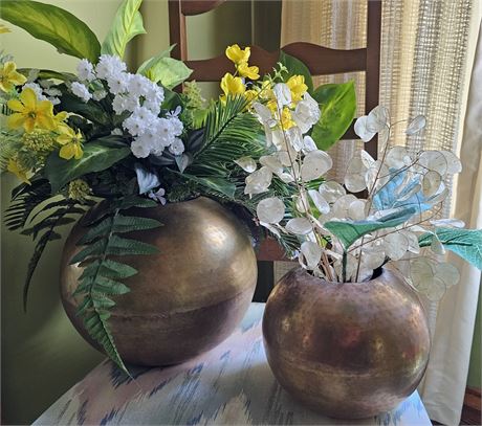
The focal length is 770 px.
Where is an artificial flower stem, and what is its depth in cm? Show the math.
Position in the image: (370, 195)
Opposite edges: (355, 281), (389, 126)
Size in pixels = sqrt((389 - 355)^2 + (281 - 126)^2) = 159 px
Actual size ≈ 21.1 cm
Distance from the camera = focal length * actual size / size in pixels = 770 * 21.1 / 159 = 102.2 cm
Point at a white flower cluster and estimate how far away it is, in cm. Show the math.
Position in the image: (347, 210)
Opposite edges: (255, 110), (456, 269)
Size in pixels = sqrt((456 - 255)^2 + (269 - 110)^2) = 256 px
Actual size ≈ 33.8 cm
Distance from the camera = focal length * actual size / size in pixels = 770 * 33.8 / 256 = 101.7 cm
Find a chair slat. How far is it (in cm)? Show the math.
Position in the image: (270, 60)
Opposite edges: (189, 66), (365, 55)
Size in pixels = sqrt((365 - 189)^2 + (66 - 55)^2) = 176 px
Actual size ≈ 35.4 cm
Distance from the camera = focal length * actual size / size in pixels = 770 * 35.4 / 176 = 154.9 cm
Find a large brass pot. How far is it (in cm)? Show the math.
Position in the image: (176, 285)
Opposite edges: (92, 343), (245, 234)
Size in pixels = sqrt((245 - 92)^2 + (343 - 234)^2) = 188 px
Actual size ≈ 26.6 cm
Distance from the camera = focal length * actual size / size in pixels = 770 * 26.6 / 188 = 108.9 cm
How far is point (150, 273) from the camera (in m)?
1.061
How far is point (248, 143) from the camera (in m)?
1.123
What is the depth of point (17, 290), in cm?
136.5
